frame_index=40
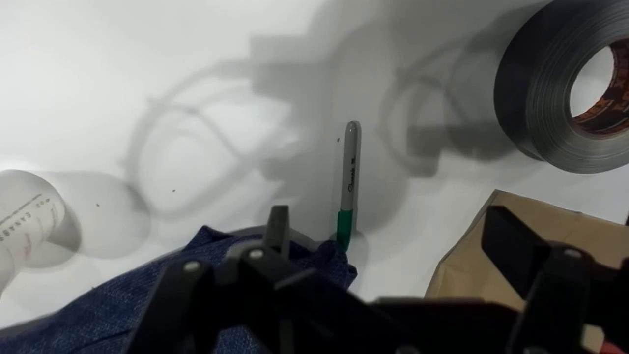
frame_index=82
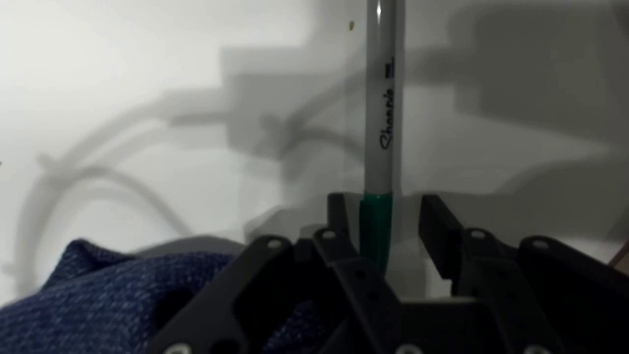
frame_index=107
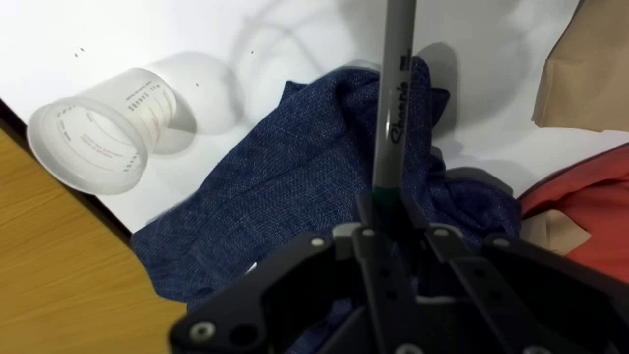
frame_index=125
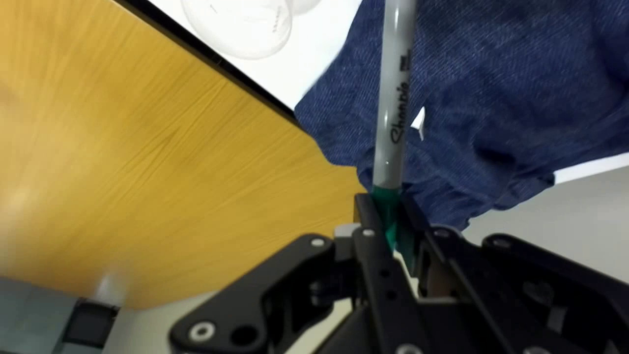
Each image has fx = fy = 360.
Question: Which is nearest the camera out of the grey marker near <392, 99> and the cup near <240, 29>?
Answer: the grey marker

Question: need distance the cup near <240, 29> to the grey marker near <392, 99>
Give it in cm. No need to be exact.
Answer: about 23cm

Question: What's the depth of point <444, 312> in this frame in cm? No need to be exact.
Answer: about 9cm

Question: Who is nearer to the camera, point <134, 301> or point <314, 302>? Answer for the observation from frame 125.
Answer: point <314, 302>

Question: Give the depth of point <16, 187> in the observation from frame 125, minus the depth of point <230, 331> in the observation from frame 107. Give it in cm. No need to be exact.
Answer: 83cm

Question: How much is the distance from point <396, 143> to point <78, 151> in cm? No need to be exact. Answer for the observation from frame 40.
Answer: about 28cm

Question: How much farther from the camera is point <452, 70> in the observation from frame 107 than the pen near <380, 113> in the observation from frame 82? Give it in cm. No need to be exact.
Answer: 22cm

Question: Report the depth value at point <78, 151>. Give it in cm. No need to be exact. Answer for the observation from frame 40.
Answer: about 31cm

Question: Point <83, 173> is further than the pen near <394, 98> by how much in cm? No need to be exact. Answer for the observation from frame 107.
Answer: about 18cm

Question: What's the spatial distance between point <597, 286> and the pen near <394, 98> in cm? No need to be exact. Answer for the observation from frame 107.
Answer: about 9cm

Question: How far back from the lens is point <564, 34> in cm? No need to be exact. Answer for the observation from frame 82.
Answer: about 14cm

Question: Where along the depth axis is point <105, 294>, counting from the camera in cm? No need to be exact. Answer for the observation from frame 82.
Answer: about 14cm

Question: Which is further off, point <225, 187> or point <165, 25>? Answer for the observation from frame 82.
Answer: point <225, 187>

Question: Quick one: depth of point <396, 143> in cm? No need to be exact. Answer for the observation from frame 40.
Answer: about 34cm

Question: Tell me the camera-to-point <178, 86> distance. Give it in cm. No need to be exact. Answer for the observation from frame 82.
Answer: about 14cm

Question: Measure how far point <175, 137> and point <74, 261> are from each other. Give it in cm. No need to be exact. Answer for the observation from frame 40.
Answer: about 17cm

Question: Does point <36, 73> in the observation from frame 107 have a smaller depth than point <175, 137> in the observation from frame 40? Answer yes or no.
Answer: no

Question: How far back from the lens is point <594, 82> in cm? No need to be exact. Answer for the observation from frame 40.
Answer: about 32cm

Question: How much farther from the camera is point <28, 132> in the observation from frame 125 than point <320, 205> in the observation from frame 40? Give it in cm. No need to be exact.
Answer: 33cm

